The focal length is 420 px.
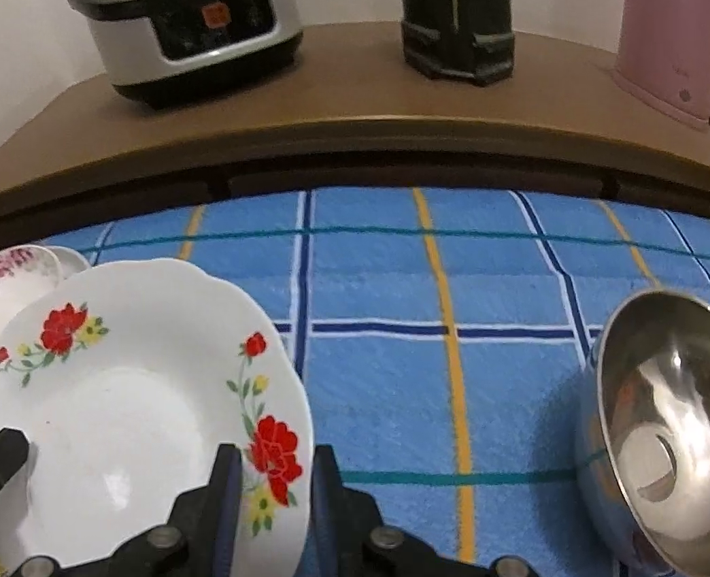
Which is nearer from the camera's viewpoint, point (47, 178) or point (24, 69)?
point (47, 178)

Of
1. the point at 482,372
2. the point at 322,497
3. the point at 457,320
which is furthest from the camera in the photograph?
the point at 457,320

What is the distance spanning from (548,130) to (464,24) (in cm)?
11.4

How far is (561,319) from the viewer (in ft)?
0.720

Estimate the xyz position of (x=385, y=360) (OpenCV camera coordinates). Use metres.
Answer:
(0.016, 0.035, 0.205)

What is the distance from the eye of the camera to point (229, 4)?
0.287 m

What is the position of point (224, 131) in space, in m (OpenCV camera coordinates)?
(-0.093, -0.123, 0.293)

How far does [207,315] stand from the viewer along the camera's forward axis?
14.8 cm

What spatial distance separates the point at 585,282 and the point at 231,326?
21.3 cm

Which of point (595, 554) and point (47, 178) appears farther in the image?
point (47, 178)

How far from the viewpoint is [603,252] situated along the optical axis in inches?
10.10

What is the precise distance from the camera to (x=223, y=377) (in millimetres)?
140

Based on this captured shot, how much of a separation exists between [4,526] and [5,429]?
0.148 feet

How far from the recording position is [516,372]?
19.9 centimetres

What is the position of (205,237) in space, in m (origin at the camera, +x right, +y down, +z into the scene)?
(-0.102, -0.037, 0.273)

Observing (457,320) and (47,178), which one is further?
(47,178)

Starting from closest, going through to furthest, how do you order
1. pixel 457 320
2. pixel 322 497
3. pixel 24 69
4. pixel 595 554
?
pixel 322 497
pixel 595 554
pixel 457 320
pixel 24 69

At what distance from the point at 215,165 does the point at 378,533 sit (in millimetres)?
312

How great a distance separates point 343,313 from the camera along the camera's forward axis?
224 mm

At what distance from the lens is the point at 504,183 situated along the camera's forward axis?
32.2 cm

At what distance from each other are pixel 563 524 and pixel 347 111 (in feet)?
0.969

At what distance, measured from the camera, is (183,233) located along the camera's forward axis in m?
0.276
